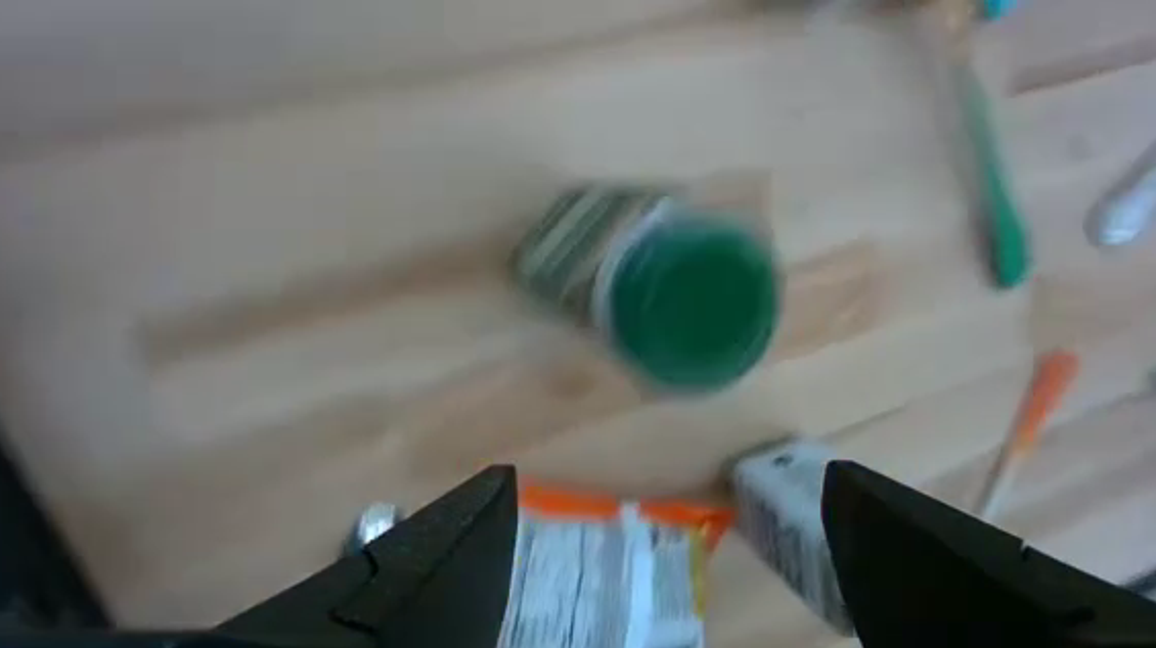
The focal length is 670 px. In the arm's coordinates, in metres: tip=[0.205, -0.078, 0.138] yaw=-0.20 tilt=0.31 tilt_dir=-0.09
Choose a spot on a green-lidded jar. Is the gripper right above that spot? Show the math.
Green-lidded jar: pixel (670, 297)
Spot straight below the gripper: (514, 302)
Gap right in the picture ≈ 0.020 m
Gap up in the picture ≈ 0.020 m
Picture right, in the arm's axes = (cos(yaw), sin(yaw)) = (cos(-0.20), sin(-0.20)) = (0.980, -0.199)
Picture up, in the arm's axes = (-sin(yaw), cos(yaw)) = (0.199, 0.980)
Move = gap right · picture right + gap up · picture up = 0.020 · (0.980, -0.199) + 0.020 · (0.199, 0.980) = (0.024, 0.016) m
New position = tip + move = (0.205, -0.078) + (0.024, 0.016) = (0.229, -0.062) m
Length of the move = √(0.024² + 0.016²) = 0.029 m
Lined up (within 0.02 m)? 0.029 ≥ 0.02, so no
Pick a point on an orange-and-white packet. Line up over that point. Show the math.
Orange-and-white packet: pixel (592, 595)
Spot straight below the gripper: (514, 302)
Gap right in the picture ≈ 0.017 m
Gap up in the picture ≈ -0.104 m
Picture right, in the arm's axes = (cos(yaw), sin(yaw)) = (cos(-0.20), sin(-0.20)) = (0.980, -0.199)
Picture up, in the arm's axes = (-sin(yaw), cos(yaw)) = (0.199, 0.980)
Move = gap right · picture right + gap up · picture up = 0.017 · (0.980, -0.199) + (-0.104) · (0.199, 0.980) = (-0.004, -0.105) m
New position = tip + move = (0.205, -0.078) + (-0.004, -0.105) = (0.201, -0.183) m
Length of the move = √((-0.004)² + (-0.105)²) = 0.105 m
Already lined up (within 0.02 m)? 0.105 ≥ 0.02, so no
